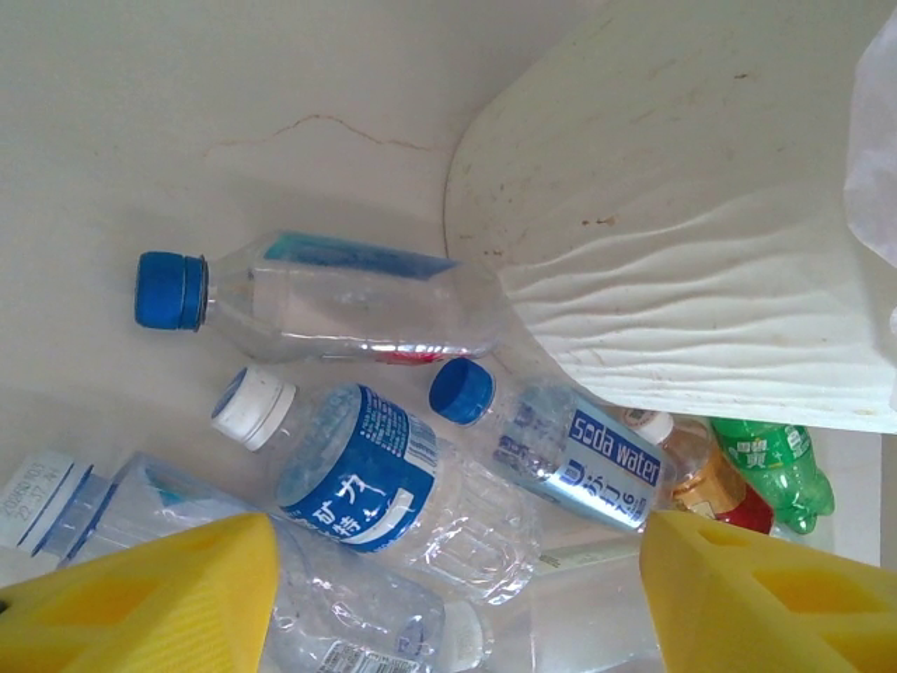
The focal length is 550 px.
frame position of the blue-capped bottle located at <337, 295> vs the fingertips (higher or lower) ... higher
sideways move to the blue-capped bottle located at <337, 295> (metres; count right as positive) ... -0.050
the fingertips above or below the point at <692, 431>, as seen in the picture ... below
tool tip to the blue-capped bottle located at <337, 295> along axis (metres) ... 0.147
